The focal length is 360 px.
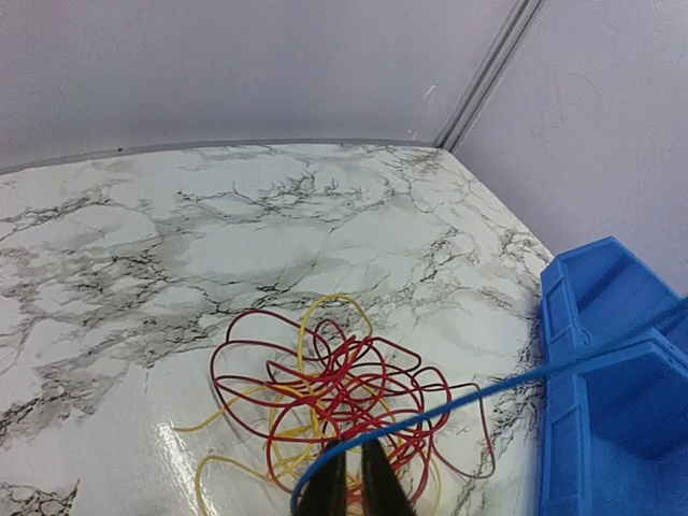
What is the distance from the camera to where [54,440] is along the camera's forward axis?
0.13 meters

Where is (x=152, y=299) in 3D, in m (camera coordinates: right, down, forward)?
(-0.131, 0.022, 0.215)

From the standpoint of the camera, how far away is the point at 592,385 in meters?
0.23

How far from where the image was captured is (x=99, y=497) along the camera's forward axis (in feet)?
0.41

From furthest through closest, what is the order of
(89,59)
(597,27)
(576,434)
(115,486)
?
(597,27) → (89,59) → (576,434) → (115,486)

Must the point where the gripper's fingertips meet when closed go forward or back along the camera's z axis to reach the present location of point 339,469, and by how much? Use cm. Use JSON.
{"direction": "back", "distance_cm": 1.8}

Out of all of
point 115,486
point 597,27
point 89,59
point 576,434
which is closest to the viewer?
point 115,486

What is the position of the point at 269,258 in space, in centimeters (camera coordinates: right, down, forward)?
(-6.4, -0.6, 27.9)

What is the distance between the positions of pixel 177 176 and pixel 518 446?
14.66 inches

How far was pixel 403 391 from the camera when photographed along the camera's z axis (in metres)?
0.24

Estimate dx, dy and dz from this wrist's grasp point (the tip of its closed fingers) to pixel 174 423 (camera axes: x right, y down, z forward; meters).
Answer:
(-0.098, 0.033, 0.078)

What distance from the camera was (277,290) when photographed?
0.859 feet

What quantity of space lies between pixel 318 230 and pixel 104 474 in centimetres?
25.4

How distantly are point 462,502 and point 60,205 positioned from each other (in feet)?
1.22

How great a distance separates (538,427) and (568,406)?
0.154 feet

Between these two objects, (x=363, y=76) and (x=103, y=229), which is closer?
(x=103, y=229)

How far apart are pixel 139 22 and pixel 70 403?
0.30 metres

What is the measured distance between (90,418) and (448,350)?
0.847 ft

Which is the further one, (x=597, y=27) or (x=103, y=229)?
(x=597, y=27)

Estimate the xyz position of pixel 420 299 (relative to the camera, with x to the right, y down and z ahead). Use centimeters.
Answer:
(6.1, 2.9, 31.3)

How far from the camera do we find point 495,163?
0.59 meters

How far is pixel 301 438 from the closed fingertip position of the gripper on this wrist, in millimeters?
114

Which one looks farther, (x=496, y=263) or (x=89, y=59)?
(x=496, y=263)

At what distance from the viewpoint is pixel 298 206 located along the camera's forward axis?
13.25 inches

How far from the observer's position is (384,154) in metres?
0.49

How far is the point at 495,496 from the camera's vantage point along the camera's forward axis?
20.4cm

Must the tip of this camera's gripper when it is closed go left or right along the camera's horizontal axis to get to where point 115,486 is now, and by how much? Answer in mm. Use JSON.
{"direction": "left", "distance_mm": 120}
